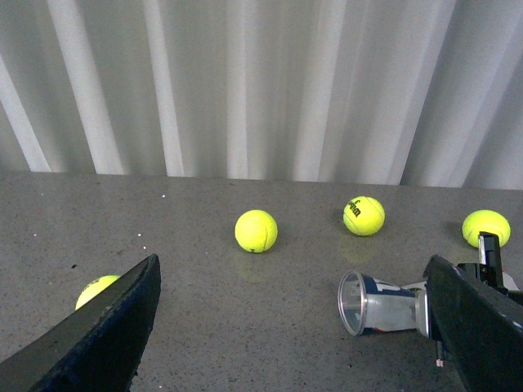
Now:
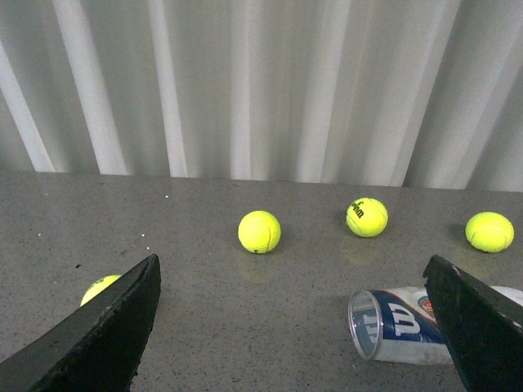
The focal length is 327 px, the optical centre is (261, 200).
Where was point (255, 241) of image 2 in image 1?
[252, 240]
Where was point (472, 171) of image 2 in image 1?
[469, 170]
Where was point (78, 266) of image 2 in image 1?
[73, 266]
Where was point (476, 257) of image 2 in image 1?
[472, 255]
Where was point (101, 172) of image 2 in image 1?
[97, 172]
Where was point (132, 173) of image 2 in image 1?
[129, 173]
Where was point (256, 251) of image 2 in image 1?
[253, 250]
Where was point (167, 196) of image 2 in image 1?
[163, 195]
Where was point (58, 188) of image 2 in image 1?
[54, 188]
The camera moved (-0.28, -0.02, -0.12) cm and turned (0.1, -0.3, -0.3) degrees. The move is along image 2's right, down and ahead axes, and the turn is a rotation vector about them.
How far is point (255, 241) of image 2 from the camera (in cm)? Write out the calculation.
Match in image 1: (252, 240)
Lens distortion: small
Corrected for the turn = (252, 240) rotated by (-0.1, 0.3, 0.3) degrees = (254, 241)
Shift in x = 254 − 255 = -1 px, too small to triangulate
Estimated depth ≈ 49.8 cm
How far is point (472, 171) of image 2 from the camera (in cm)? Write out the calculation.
Match in image 1: (469, 170)
Lens distortion: small
Corrected for the turn = (469, 170) rotated by (-0.1, 0.3, 0.3) degrees = (472, 172)
Shift in y = 172 − 171 = 1 px, too small to triangulate
Estimated depth ≈ 73.0 cm
